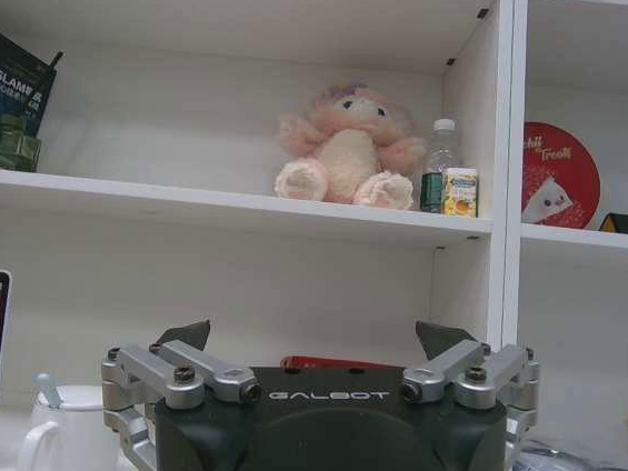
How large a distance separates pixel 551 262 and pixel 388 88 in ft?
1.440

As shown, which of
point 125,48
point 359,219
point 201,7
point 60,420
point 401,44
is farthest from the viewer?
point 125,48

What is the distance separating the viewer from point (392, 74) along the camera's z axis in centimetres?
84.7

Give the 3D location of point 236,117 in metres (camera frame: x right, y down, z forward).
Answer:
(-0.149, -0.226, 0.824)

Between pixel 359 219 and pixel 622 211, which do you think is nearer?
pixel 359 219

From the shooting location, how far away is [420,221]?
56.9cm

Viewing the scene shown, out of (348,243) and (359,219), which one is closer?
(359,219)

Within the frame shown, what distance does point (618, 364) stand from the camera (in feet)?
2.623

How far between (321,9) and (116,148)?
1.480 ft

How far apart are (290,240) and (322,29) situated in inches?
14.52

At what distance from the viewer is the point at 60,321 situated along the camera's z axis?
762 millimetres

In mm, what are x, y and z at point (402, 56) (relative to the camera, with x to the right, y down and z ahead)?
(161, -327, 794)

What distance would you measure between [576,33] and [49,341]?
40.06 inches

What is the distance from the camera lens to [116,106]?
81.7 cm

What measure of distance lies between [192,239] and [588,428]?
0.774 metres

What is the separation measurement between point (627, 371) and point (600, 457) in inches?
6.11

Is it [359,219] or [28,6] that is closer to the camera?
[359,219]

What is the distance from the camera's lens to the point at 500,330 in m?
0.558

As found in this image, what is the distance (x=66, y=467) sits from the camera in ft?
1.306

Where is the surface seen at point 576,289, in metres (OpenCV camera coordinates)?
(0.476, 0.098, 0.813)

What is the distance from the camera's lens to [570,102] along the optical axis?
85.6cm

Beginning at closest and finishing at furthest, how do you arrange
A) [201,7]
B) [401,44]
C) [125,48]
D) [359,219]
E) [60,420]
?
[60,420] → [359,219] → [201,7] → [401,44] → [125,48]

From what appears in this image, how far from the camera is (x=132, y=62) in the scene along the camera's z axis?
2.718ft
